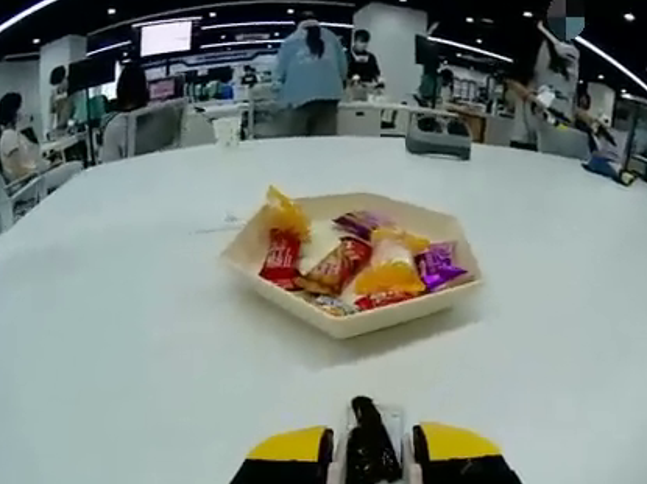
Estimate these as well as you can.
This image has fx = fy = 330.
**Question:** Could you estimate how far pixel (558,372) is from the camera? In cm, please. Round it. Leave out the unit.
**Answer:** 17

**Question:** In terms of depth, which comes first from the camera: pixel (178,151) or pixel (440,238)?
**Answer:** pixel (440,238)

**Question:** What's the distance from my viewpoint to pixel (452,39)? In cm, please. Round it. Leave out the unit.
**Answer:** 464

